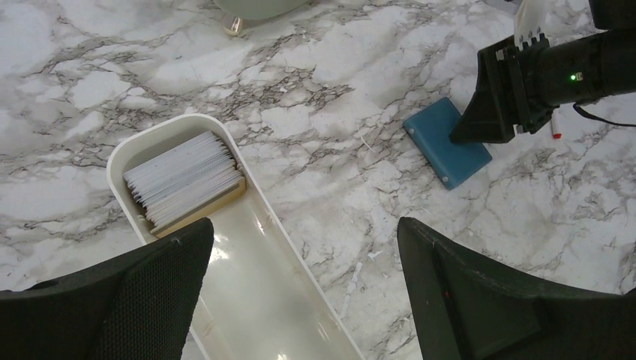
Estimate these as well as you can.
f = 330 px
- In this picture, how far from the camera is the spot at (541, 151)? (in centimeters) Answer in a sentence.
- The camera is separated from the spot at (541, 151) by 45.7 centimetres.
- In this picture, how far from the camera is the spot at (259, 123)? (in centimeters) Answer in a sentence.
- The camera is separated from the spot at (259, 123) by 37.8 centimetres.
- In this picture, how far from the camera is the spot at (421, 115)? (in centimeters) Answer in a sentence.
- The camera is separated from the spot at (421, 115) by 41.0 centimetres.
